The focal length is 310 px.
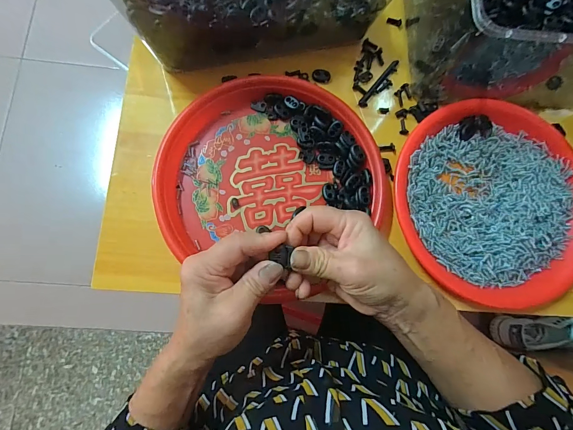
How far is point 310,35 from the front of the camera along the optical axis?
1.245 ft

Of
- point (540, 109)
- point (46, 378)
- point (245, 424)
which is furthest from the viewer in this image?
point (46, 378)

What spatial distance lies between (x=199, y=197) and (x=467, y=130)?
1.048ft

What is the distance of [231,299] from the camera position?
9.11 inches

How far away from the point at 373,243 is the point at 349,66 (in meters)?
0.248

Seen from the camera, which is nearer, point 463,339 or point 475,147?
point 463,339

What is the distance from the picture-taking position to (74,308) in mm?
794

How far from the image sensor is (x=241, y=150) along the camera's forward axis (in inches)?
13.89

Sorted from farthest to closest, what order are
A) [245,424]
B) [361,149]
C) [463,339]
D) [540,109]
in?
[540,109] > [361,149] > [463,339] > [245,424]

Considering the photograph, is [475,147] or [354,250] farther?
[475,147]

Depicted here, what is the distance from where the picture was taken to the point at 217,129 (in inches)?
13.89

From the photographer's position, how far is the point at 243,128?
1.170ft

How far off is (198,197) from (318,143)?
147 millimetres

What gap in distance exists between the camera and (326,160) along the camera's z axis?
35.5cm

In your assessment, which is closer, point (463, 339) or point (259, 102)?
point (463, 339)

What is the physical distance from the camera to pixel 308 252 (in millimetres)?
250

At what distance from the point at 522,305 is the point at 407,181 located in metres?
0.181

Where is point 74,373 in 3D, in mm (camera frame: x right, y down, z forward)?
(-520, 386, 768)

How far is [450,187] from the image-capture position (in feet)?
1.199

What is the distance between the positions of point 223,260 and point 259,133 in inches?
7.06

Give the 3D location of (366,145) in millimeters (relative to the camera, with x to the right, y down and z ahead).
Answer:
(87, -77, 347)

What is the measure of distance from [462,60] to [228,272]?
347mm

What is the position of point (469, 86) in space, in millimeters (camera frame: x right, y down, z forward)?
(213, -151, 369)
